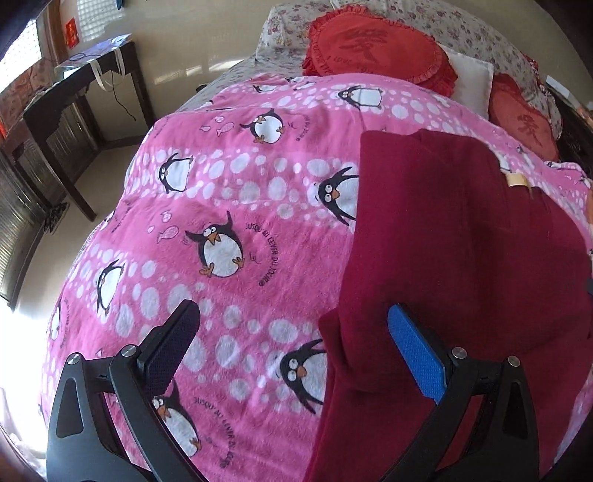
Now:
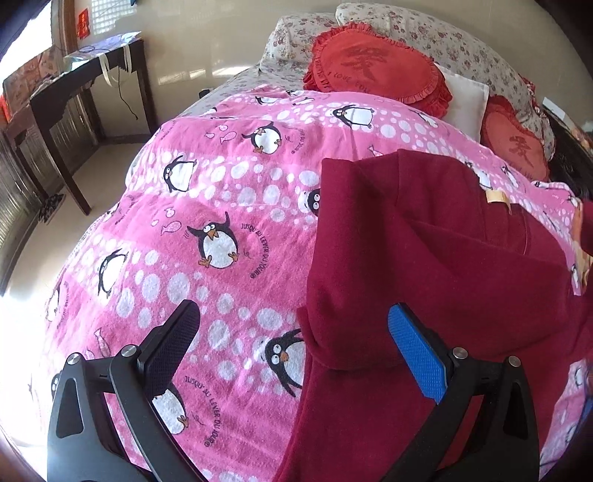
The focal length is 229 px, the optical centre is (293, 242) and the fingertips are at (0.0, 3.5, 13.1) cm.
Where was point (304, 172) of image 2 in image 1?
[312, 161]
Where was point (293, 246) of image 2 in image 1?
[305, 245]
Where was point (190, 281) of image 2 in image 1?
[192, 294]
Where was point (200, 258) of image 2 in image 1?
[201, 267]
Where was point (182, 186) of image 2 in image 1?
[179, 186]
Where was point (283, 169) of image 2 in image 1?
[288, 158]
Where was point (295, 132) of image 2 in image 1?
[298, 118]
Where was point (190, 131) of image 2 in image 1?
[184, 125]
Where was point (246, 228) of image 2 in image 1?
[251, 228]
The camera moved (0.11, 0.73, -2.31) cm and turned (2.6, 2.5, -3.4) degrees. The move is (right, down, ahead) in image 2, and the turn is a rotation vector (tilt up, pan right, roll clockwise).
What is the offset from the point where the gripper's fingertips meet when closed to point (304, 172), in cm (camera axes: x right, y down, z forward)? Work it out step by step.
Match in image 1: (312, 161)
Lens distortion: small
With the camera's turn undone = (312, 161) rotated by (-2.6, -2.5, 3.4) degrees = (306, 174)
Shift in x = 306 - 304 = 2 px, too small to triangulate
Depth: about 21.6 cm
Right of the camera: about 1.1 cm
Down from the camera: about -6.8 cm
From the fingertips = (right, down, depth) - fingertips = (1.1, -6.8, 21.6) - (0.0, 3.5, 13.1) = (1.1, -10.3, 8.5) cm
Would closing now pinch that exact spot? no
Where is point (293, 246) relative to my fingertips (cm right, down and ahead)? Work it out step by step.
Match in image 1: (305, 245)
Lens distortion: small
With the camera's turn undone = (305, 245) rotated by (-2.6, -2.5, 3.4) degrees = (295, 256)
Shift in y = 256 - 246 = 10 px
Pixels from centre = 256 - 242 = 14 px
Depth = (focal length * move down - pixels from centre * move ahead) / shift = (229 * 0.73 - 14 * (-2.31)) / 10 = (167.17 - (-32.34)) / 10 = 199.51 / 10 = 20.0 cm
Right of the camera = (x - centre x) * depth / focal length = (293 - 293) * 20.0 / 229 = 0.0 cm
Down from the camera = (y - centre y) * depth / focal length = (246 - 242) * 20.0 / 229 = 0.3 cm
From the fingertips = (right, down, depth) - fingertips = (0.0, 0.3, 20.0) - (0.0, 3.5, 13.1) = (0.0, -3.2, 6.9) cm
Would closing now pinch that exact spot? no
